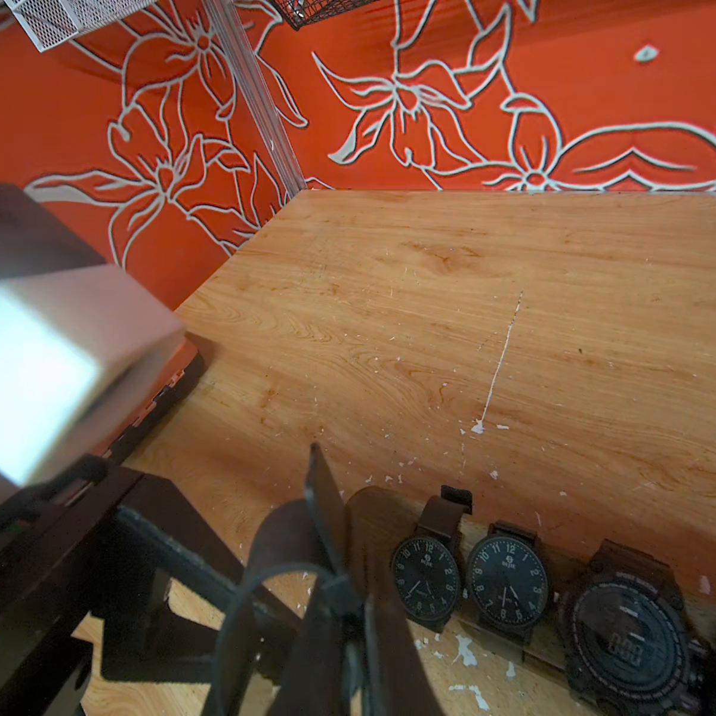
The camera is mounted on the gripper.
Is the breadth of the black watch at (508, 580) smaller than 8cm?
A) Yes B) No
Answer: A) Yes
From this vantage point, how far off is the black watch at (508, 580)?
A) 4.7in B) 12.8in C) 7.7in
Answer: C) 7.7in
